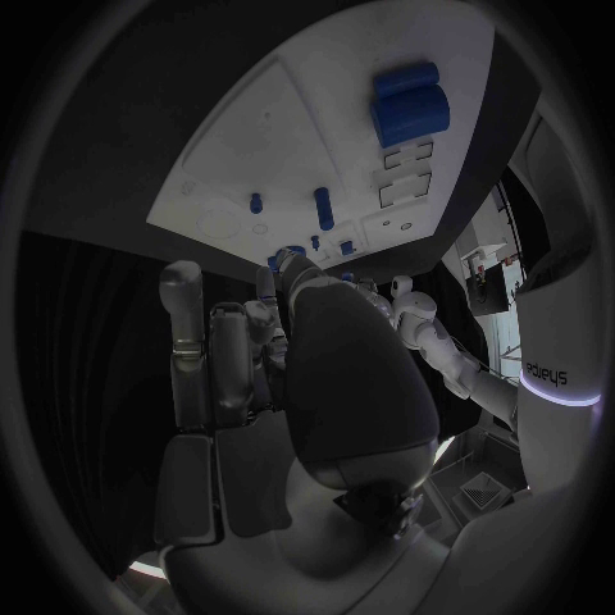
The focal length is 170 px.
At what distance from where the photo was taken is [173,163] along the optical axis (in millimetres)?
117

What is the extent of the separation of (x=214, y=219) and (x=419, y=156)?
0.827 ft

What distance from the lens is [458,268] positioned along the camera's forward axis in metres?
1.27

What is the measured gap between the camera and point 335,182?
0.546ft

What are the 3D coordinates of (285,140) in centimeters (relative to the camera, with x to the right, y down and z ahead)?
(-1.5, -10.5, 11.4)

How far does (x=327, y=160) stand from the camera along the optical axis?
0.14 m

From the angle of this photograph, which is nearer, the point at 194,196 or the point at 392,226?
the point at 194,196

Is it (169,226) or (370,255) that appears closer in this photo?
(169,226)

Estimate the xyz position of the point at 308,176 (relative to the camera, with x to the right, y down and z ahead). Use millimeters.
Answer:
(4, -102, 154)

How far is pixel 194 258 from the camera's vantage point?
0.28 m

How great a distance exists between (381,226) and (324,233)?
10.1 centimetres

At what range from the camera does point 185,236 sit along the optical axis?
218 millimetres

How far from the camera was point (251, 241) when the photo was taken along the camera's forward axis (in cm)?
27.3

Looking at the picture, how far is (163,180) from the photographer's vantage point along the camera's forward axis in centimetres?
12.7

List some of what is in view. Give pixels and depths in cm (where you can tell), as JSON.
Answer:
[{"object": "cylinders", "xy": [409, 101]}, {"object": "peg", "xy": [324, 206], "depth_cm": 17.0}]

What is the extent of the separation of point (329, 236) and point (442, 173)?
0.20 metres

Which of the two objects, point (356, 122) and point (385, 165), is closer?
point (356, 122)

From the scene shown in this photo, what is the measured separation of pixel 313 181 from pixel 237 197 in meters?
0.08
